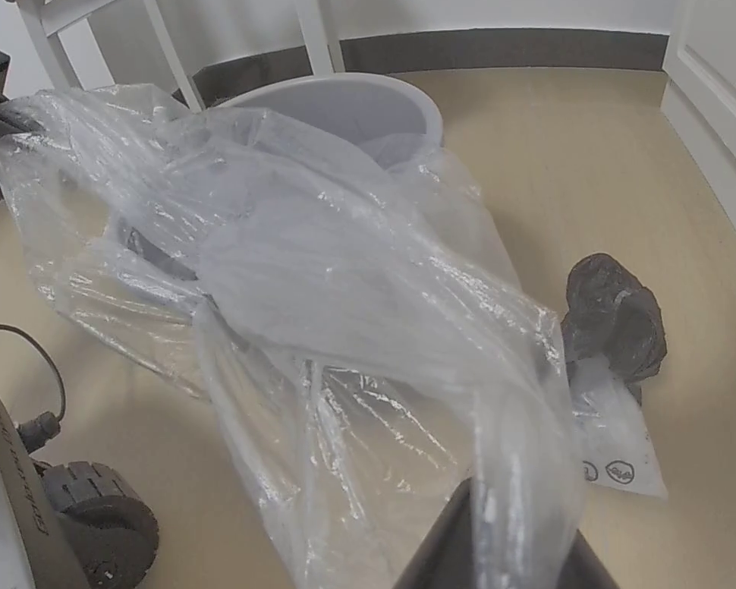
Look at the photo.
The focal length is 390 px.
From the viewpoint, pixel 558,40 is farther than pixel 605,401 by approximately 45.0cm.
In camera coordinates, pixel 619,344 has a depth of 21.1cm.
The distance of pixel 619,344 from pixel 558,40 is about 81.2cm.
